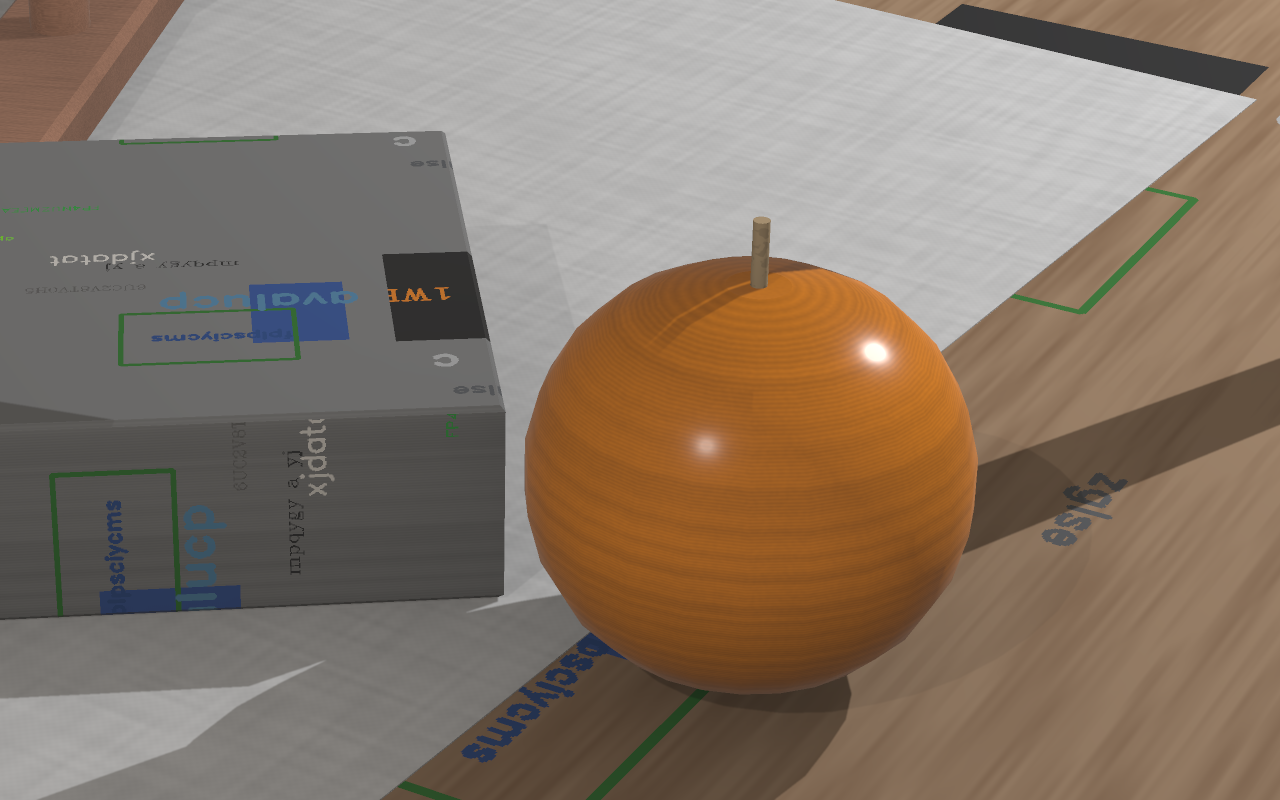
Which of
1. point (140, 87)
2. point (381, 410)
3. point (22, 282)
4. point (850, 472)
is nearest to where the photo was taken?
point (850, 472)

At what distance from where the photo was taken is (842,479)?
46.1 cm

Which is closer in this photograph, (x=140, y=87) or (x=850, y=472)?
(x=850, y=472)

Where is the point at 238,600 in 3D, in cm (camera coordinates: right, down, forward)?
(-6.2, 3.1, 51.1)

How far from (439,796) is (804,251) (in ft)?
0.642

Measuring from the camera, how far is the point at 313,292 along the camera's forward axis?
53.6 centimetres

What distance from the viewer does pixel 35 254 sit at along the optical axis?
1.792ft

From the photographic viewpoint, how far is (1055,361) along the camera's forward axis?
598mm

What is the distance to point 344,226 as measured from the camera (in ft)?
1.835

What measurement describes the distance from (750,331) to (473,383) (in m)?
0.059

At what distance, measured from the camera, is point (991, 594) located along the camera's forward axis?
52.4cm

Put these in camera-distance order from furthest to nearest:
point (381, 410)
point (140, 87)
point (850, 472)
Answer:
point (140, 87) > point (381, 410) > point (850, 472)

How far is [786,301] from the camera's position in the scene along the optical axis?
0.474m

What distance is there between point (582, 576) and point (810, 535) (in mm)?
35

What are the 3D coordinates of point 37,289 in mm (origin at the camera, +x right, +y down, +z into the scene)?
(-96, -18, 534)

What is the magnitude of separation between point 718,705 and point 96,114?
242 mm

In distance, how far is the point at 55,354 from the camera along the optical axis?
51.4 centimetres

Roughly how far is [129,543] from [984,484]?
144mm

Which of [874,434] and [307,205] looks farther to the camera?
[307,205]

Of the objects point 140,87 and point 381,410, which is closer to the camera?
point 381,410

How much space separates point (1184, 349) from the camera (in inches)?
23.75

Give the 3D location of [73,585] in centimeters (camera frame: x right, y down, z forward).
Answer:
(-8.6, 2.8, 50.6)

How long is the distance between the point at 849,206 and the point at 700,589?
0.205 meters
